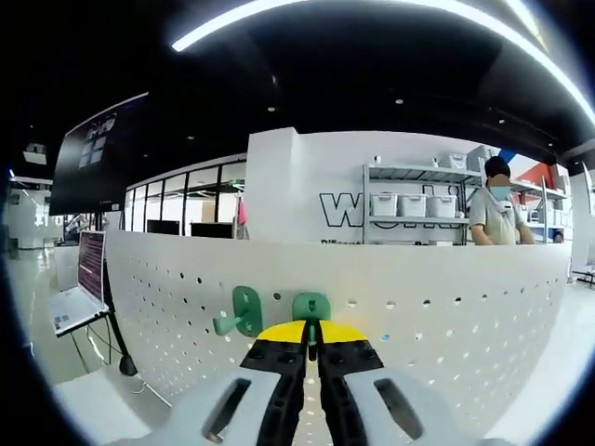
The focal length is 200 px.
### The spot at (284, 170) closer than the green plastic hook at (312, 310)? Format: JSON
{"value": false}

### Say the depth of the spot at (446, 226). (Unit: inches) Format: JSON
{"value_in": 87.4}

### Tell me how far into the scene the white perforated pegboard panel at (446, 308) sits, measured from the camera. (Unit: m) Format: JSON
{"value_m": 0.102}

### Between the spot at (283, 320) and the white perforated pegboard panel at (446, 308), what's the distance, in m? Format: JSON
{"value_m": 0.117}

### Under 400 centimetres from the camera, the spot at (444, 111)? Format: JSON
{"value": true}

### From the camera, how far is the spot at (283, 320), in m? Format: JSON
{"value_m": 0.130}

